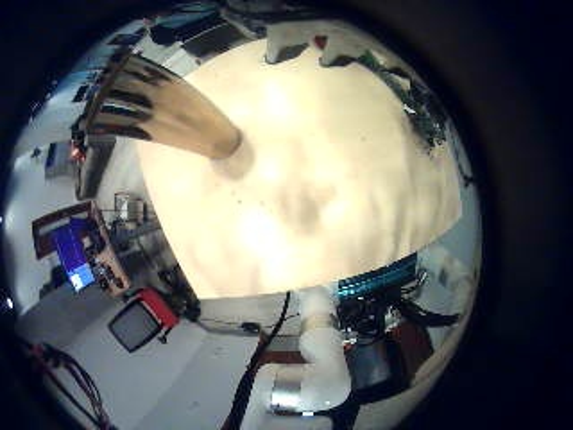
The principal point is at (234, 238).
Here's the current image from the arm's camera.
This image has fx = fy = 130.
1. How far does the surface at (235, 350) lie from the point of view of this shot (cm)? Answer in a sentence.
The distance from the camera to the surface at (235, 350) is 129.5 cm.
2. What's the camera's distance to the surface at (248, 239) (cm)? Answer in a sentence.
The surface at (248, 239) lies at roughly 33.9 cm from the camera.
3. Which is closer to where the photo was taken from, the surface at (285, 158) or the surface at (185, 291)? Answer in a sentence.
Measured from the camera, the closer of the surface at (285, 158) and the surface at (185, 291) is the surface at (285, 158).
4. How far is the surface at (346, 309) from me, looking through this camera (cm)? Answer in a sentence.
The distance between the lens and the surface at (346, 309) is 34.1 cm.
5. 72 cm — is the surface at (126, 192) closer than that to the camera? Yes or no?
no
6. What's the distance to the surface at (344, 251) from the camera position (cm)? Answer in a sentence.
The surface at (344, 251) sits 25.9 cm from the camera.
